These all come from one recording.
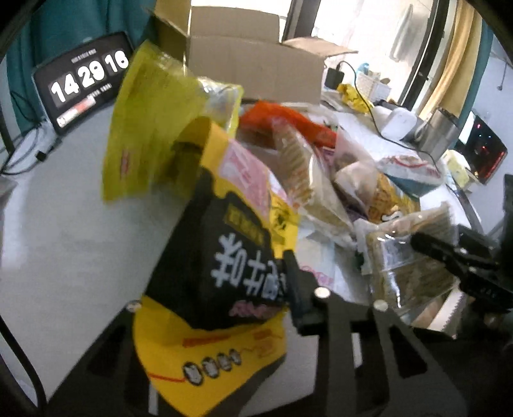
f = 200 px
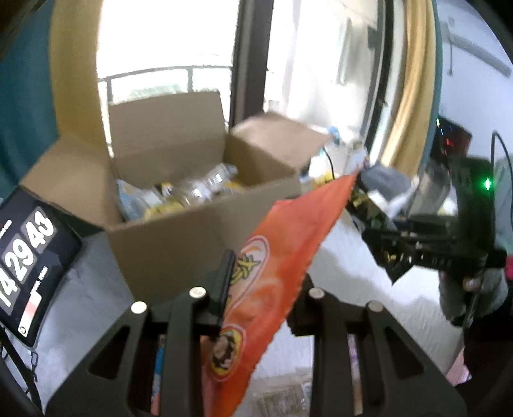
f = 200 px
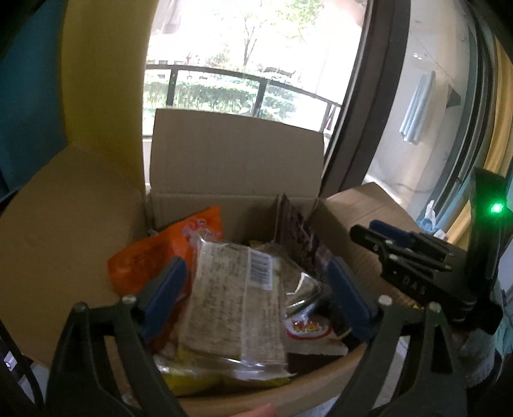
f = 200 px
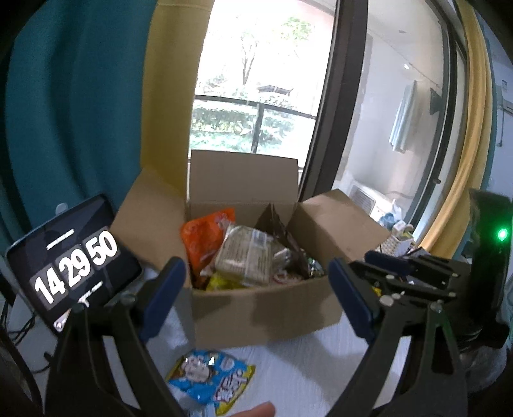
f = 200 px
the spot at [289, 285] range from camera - 24.8 cm
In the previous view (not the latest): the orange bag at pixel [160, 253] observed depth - 15.5 cm
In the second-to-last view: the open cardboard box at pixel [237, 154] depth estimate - 25.8 cm
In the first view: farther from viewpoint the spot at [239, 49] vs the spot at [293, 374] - the spot at [239, 49]
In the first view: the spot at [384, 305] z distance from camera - 6.3 cm
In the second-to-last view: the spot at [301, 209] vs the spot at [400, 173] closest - the spot at [301, 209]
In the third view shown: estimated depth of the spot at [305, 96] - 166.5 cm
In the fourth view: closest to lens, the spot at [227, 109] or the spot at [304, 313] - the spot at [304, 313]
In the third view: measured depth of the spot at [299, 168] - 29.6 cm
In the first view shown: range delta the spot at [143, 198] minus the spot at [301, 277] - 8.8 cm
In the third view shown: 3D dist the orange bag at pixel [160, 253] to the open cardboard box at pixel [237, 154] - 16.3 cm
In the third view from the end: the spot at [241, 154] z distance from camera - 41.5 cm
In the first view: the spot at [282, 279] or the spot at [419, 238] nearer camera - the spot at [282, 279]
